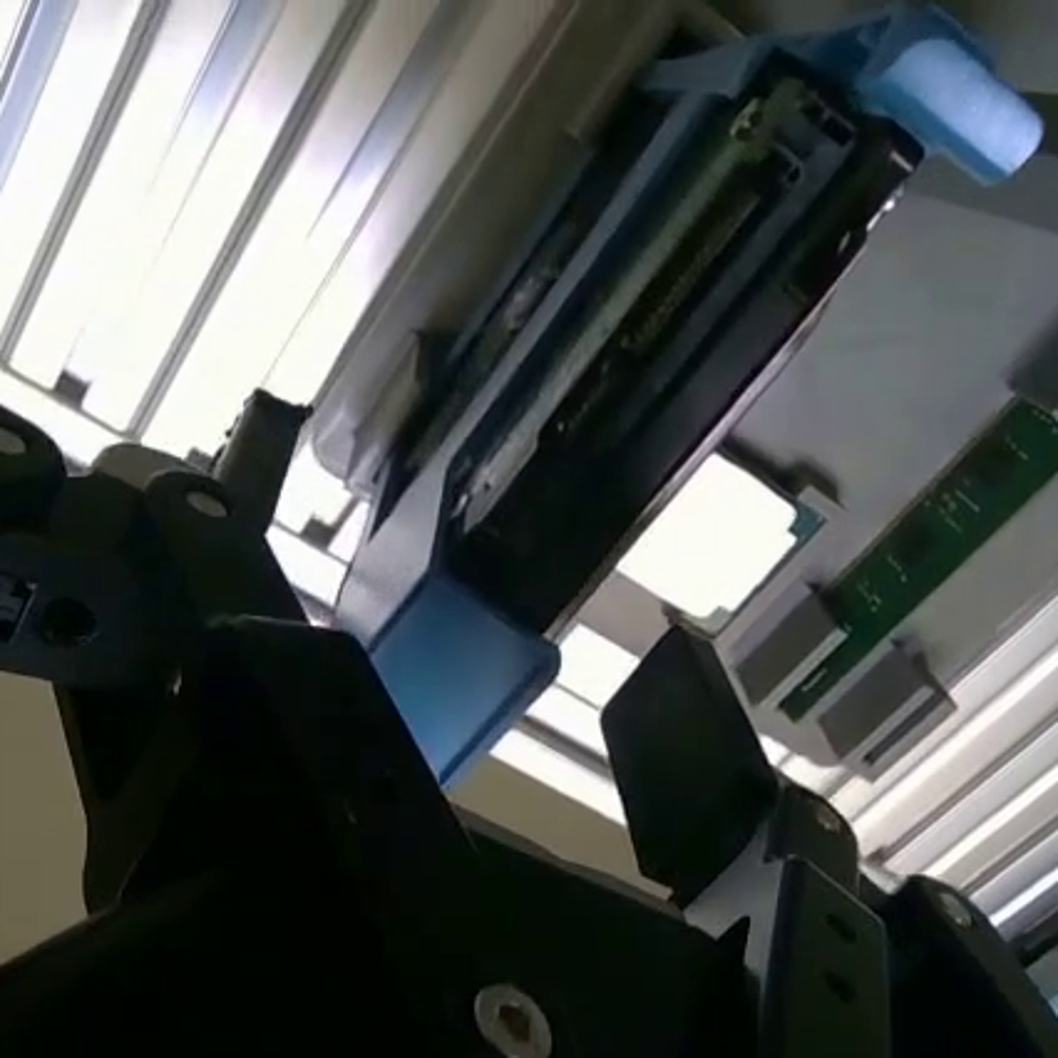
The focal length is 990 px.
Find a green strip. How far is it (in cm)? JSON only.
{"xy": [1026, 445], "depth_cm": 25.4}
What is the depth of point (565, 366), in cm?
12.7
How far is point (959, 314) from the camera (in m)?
0.247
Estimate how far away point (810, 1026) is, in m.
0.078
